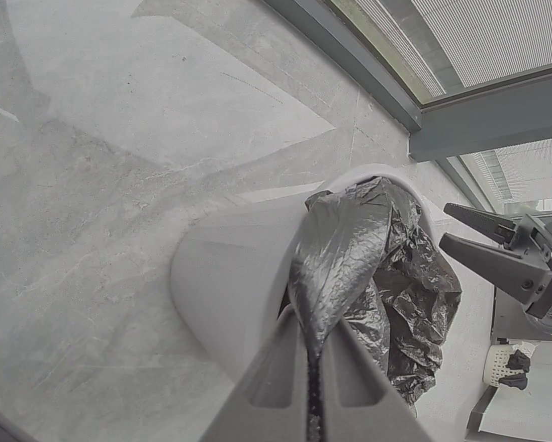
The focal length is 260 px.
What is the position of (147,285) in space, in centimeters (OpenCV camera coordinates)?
(-15.2, 8.0, 30.0)

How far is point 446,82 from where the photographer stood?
55.5 cm

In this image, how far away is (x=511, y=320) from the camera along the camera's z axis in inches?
57.86

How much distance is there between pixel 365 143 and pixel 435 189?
0.450 meters

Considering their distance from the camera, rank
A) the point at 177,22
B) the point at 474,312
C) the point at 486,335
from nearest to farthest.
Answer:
the point at 177,22 < the point at 474,312 < the point at 486,335

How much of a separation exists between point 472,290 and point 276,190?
1404mm

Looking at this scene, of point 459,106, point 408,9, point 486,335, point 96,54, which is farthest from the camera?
point 486,335

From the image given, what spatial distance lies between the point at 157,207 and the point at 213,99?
168 mm

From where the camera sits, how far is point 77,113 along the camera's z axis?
24.2 cm

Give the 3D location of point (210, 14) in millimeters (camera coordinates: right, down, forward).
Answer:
(-113, -315, 326)

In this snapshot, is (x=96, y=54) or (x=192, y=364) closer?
(x=96, y=54)

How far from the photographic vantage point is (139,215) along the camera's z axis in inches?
11.52

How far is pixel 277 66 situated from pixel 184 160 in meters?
0.240

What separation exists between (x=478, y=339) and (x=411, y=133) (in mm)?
1520

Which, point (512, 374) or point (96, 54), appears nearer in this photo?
point (96, 54)

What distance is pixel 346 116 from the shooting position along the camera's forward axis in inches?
20.43

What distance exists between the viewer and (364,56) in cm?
49.7

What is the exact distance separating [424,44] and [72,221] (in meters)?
0.737

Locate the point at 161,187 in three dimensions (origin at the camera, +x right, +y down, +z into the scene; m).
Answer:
(-0.140, -0.037, 0.307)

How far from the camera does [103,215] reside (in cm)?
26.9

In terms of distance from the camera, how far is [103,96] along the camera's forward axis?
0.256 m

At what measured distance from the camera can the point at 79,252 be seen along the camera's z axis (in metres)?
0.255

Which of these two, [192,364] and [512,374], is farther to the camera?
[512,374]
